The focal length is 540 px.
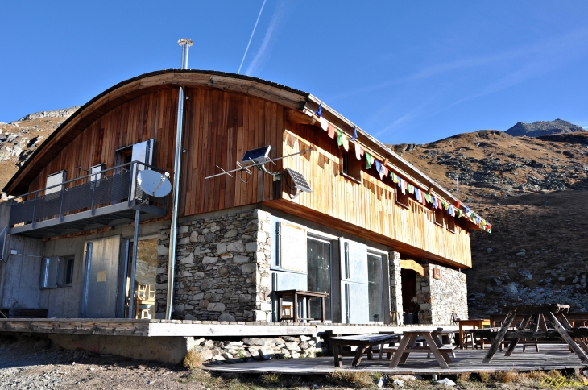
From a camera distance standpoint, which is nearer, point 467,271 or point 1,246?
point 1,246

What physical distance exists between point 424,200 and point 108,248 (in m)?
9.86

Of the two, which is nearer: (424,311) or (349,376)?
(349,376)

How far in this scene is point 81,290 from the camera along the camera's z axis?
45.2 feet

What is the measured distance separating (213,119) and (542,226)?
100 ft

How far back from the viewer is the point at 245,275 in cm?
1086

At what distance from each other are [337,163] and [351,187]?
0.85m

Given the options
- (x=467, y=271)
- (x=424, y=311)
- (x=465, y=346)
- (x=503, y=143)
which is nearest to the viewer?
(x=465, y=346)

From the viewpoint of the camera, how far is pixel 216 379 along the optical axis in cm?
720

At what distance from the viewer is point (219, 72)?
1184cm

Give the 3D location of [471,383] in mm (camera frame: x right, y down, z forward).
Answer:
(2071, 2202, 6254)

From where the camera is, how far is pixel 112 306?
12906 mm

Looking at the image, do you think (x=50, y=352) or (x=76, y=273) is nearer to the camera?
(x=50, y=352)

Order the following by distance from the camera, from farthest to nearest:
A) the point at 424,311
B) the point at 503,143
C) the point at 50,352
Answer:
the point at 503,143, the point at 424,311, the point at 50,352

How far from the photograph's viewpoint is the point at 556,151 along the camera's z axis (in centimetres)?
6738

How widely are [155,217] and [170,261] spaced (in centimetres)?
135

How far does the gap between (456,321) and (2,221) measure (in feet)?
50.0

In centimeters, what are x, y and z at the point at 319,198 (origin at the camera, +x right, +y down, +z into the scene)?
(57, 8, 1196)

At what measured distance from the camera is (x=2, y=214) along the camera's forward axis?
15180 millimetres

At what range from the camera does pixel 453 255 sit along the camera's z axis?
66.7 feet

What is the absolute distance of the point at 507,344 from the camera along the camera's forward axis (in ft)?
40.3

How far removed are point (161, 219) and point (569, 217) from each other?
110 feet

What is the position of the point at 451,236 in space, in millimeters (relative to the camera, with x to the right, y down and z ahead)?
(5987, 1577, 20391)
